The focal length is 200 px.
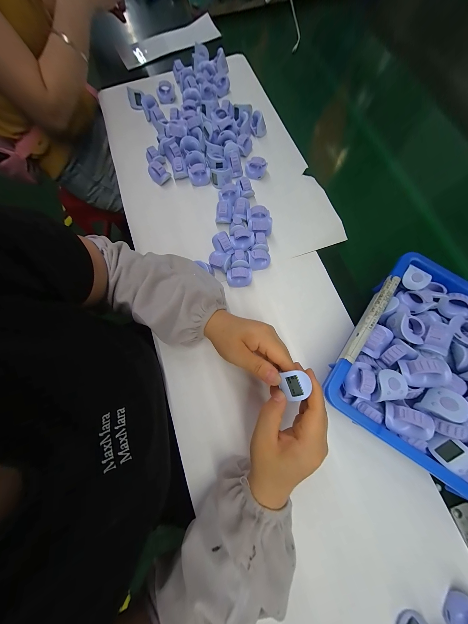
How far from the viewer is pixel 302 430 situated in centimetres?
18.9

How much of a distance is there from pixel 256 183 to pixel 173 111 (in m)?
0.23

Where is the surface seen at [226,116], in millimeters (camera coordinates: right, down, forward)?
(-14, -393, 394)

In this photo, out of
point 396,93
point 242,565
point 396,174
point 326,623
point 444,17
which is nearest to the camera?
point 242,565

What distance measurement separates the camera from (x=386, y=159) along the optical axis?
150.5 centimetres

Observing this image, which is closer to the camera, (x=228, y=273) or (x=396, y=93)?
(x=228, y=273)

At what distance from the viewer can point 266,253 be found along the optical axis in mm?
324

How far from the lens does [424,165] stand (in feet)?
4.96

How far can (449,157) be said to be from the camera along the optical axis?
1445mm

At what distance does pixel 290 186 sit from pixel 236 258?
0.22 meters

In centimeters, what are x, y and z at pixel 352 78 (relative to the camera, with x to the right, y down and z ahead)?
(61.6, -121.7, 102.3)

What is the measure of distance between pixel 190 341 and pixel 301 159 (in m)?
0.40

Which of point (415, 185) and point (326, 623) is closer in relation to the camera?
point (326, 623)

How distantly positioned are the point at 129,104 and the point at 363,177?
1.89 m

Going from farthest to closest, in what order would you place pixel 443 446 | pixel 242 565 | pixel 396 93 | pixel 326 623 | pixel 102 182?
1. pixel 396 93
2. pixel 102 182
3. pixel 326 623
4. pixel 443 446
5. pixel 242 565

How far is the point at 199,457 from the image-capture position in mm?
279

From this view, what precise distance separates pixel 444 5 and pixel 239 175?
1461 millimetres

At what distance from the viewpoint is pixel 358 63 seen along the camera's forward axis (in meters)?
0.97

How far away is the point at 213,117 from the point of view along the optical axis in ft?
1.31

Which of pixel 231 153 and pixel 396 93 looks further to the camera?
pixel 396 93

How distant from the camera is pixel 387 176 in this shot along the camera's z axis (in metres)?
1.62

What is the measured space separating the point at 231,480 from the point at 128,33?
1013 millimetres

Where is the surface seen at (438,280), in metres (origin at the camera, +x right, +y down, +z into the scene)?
(0.288, -0.045, 0.276)
